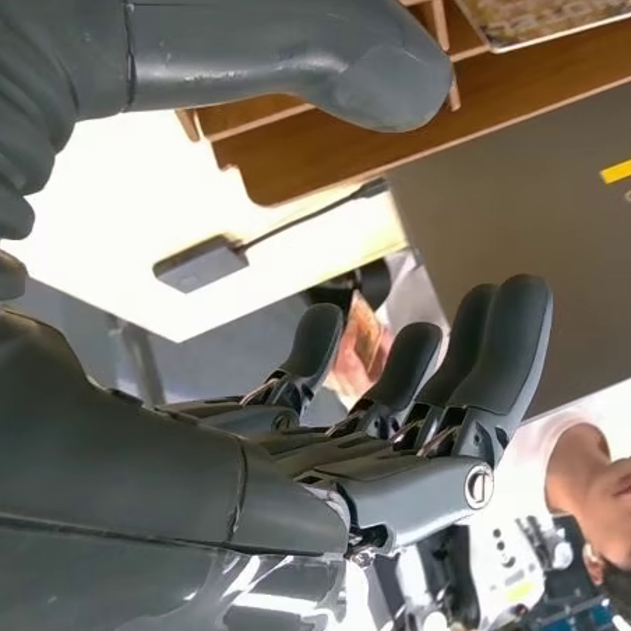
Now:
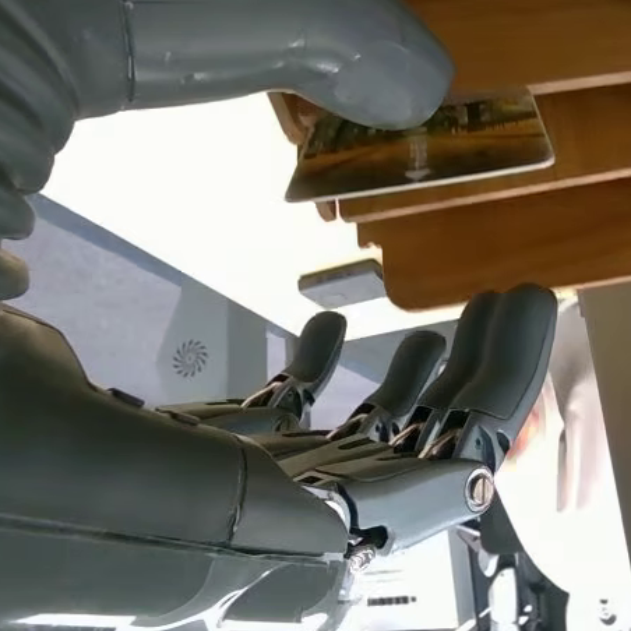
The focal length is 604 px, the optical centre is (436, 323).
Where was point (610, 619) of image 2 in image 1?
[510, 561]
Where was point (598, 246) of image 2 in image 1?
[395, 135]
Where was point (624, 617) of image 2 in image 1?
[521, 556]
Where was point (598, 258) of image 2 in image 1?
[397, 143]
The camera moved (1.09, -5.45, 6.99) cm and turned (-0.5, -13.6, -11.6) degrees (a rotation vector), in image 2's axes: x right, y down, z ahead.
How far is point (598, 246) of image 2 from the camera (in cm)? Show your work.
Match in image 1: (395, 135)
Lens distortion: small
With the camera's turn undone = (395, 135) rotated by (0.5, 13.6, 11.6) degrees = (579, 136)
Disparity in y = 136 − 246 = -110 px
Pixels from centre = 136 − 323 = -187 px
Depth = (focal length × move down − pixels from centre × move ahead) / disparity = (604 × (-5.45) − (-187) × 6.99) / (-110) = (-3291.8 − (-1307.13)) / (-110) = -1984.67 / (-110) = 18.0 cm
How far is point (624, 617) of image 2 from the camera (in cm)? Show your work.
Match in image 1: (521, 556)
Lens distortion: small
With the camera's turn undone = (521, 556) rotated by (0.5, 13.6, 11.6) degrees = (621, 590)
Disparity in y = 590 − 617 = -27 px
Pixels from centre = 590 − 323 = 267 px
Depth = (focal length × move down − pixels from centre × move ahead) / disparity = (604 × (-5.45) − 267 × 6.99) / (-27) = (-3291.8 − 1866.33) / (-27) = -5158.13 / (-27) = 191.0 cm
